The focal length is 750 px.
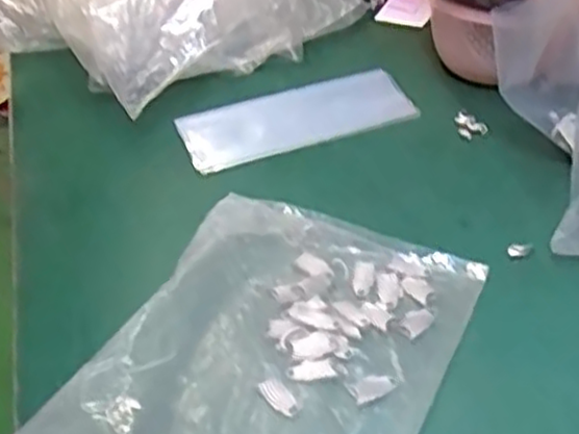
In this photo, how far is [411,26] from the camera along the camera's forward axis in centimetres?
77.3

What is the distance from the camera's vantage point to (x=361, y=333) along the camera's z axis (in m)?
0.476

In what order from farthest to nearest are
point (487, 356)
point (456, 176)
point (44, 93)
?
point (44, 93)
point (456, 176)
point (487, 356)

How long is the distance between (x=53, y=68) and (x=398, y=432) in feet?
1.613

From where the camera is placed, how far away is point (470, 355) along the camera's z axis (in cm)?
46.3

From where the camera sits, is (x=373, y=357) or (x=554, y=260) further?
(x=554, y=260)

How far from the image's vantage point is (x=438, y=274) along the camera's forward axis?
0.513 meters

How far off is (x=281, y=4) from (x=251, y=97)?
0.104 metres

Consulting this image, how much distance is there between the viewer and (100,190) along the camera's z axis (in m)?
0.620

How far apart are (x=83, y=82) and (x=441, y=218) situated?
13.71 inches

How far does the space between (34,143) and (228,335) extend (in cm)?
29.2

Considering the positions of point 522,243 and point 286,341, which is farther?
point 522,243

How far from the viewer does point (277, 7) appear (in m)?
0.709

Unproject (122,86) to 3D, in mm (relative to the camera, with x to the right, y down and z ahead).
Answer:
(-138, -107, 623)

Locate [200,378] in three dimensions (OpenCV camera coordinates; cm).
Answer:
(-5.4, 9.9, 46.3)

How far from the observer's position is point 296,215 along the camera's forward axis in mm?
553

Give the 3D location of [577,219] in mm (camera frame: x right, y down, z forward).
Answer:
(200, 1, 521)

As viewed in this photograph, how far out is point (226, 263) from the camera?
462 millimetres

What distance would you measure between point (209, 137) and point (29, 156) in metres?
0.159

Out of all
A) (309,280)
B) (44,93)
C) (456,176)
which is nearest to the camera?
(309,280)

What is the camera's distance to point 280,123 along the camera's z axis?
639mm

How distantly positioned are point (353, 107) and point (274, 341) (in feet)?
0.844

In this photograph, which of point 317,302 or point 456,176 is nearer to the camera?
point 317,302
